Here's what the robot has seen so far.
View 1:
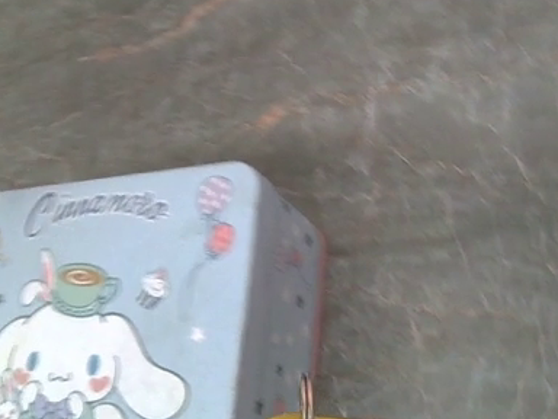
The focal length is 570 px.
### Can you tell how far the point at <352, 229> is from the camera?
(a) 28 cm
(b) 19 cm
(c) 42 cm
a

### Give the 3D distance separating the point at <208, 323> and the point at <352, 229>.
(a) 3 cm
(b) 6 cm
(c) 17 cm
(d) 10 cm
d

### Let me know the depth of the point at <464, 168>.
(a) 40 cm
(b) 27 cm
b

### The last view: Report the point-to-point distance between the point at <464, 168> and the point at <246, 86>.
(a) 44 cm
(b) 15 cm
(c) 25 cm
b

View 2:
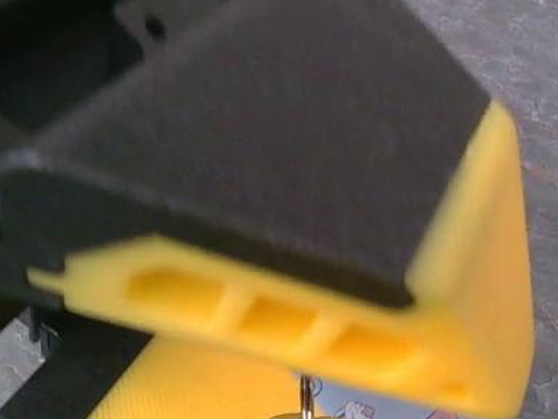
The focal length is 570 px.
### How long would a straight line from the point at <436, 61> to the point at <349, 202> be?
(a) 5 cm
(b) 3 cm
b

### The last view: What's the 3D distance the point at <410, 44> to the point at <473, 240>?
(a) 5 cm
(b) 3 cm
b

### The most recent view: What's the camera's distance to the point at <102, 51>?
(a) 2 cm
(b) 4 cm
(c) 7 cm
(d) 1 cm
c

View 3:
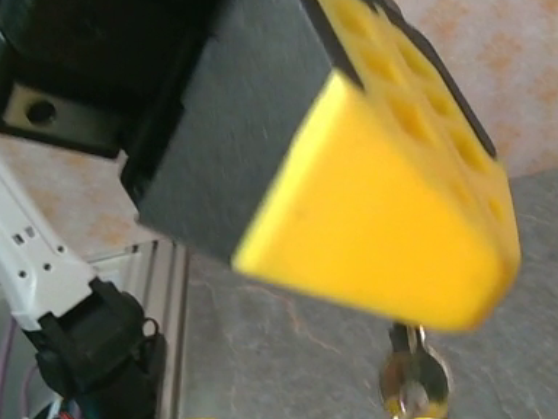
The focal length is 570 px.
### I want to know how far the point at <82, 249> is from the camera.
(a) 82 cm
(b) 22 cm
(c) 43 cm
a

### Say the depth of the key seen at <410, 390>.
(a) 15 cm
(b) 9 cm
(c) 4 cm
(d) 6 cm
b

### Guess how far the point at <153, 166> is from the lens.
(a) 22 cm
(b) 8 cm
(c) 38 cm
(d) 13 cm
d

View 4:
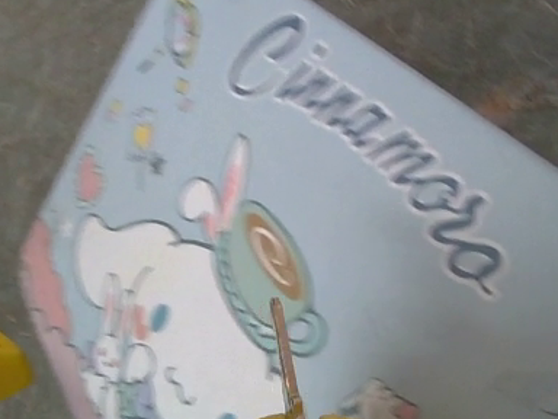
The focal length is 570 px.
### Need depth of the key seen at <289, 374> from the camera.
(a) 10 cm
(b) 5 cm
a

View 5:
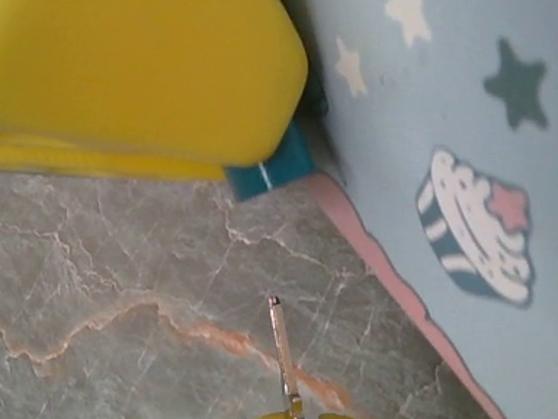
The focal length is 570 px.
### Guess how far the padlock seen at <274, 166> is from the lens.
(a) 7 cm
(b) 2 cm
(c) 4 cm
a

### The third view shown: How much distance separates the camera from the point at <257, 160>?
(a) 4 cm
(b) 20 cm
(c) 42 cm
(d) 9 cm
d

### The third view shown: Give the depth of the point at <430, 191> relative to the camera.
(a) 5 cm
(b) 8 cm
b

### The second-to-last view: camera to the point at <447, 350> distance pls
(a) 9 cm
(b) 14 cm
a

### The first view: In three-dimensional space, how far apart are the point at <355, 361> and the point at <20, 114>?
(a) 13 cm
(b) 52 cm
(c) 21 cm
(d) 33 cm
d

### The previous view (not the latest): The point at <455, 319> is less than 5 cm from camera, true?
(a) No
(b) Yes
a

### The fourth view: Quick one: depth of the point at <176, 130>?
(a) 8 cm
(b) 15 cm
b

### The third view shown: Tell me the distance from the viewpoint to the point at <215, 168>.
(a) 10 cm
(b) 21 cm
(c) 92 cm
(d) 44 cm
a

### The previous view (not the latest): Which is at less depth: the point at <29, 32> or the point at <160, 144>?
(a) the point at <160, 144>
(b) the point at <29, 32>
a

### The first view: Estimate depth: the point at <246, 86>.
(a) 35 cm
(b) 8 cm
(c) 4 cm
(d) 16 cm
a

